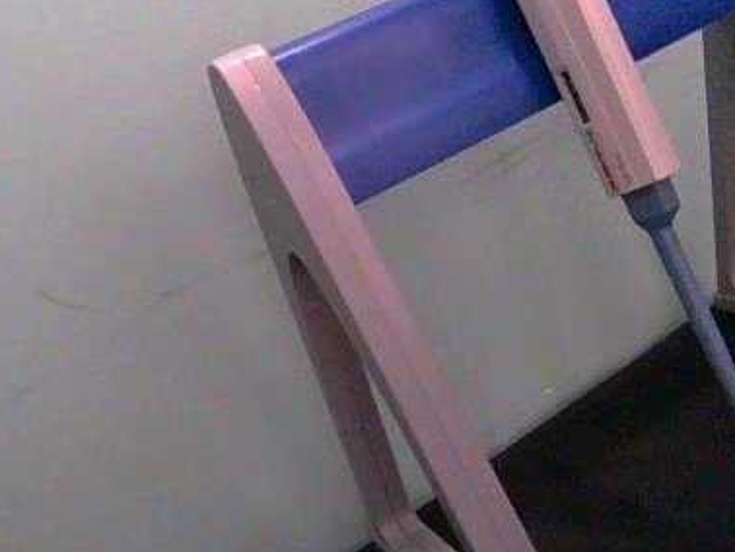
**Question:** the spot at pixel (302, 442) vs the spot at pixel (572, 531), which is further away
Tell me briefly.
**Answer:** the spot at pixel (302, 442)

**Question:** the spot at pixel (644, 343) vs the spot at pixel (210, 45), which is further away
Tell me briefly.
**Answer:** the spot at pixel (644, 343)

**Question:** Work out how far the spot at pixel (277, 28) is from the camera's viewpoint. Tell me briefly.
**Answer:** About 37.5 centimeters from the camera.

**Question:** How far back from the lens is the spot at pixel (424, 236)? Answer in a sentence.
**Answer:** I'd estimate 41.9 centimeters.

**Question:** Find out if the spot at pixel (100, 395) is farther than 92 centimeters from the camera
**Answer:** No

